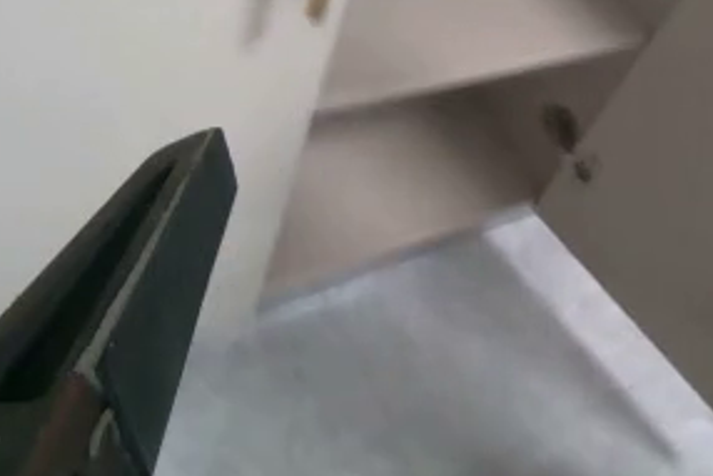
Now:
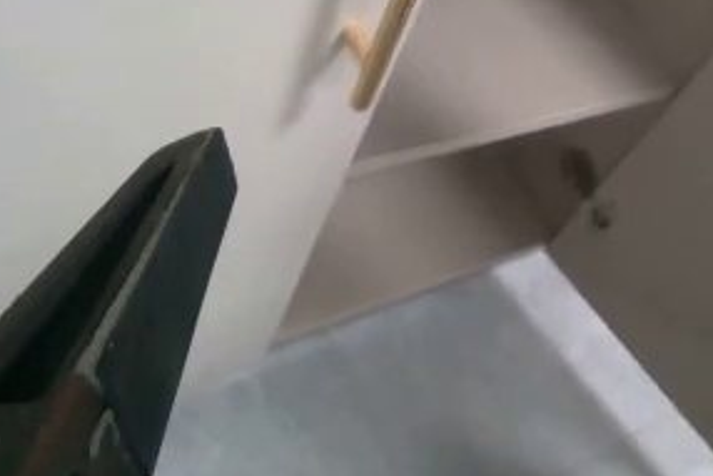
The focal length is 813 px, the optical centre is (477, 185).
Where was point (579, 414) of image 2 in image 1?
[572, 369]
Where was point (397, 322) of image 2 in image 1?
[391, 283]
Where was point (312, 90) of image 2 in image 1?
[273, 8]
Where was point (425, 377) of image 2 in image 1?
[419, 334]
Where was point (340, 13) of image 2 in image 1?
out of view
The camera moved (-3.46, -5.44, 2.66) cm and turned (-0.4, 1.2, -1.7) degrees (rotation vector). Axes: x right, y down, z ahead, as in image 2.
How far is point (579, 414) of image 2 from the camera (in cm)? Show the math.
Same point in image 1: (572, 369)
Lens distortion: small
With the camera's turn undone = (572, 369) rotated by (0.4, -1.2, 1.7) degrees = (549, 365)
Disparity in y = 365 - 414 = -49 px
Pixels from centre = 365 - 185 = 180 px
Depth = (focal length * move down - pixels from centre * move ahead) / disparity = (813 * (-5.44) - 180 * 2.66) / (-49) = (-4422.72 - 478.8) / (-49) = -4901.52 / (-49) = 100.0 cm
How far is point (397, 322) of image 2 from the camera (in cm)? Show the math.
Same point in image 1: (391, 283)
Lens distortion: small
With the camera's turn undone = (391, 283) rotated by (0.4, -1.2, 1.7) degrees = (371, 275)
Disparity in y = 275 - 322 = -47 px
Pixels from centre = 275 - 185 = 90 px
Depth = (focal length * move down - pixels from centre * move ahead) / disparity = (813 * (-5.44) - 90 * 2.66) / (-47) = (-4422.72 - 239.4) / (-47) = -4662.12 / (-47) = 99.2 cm
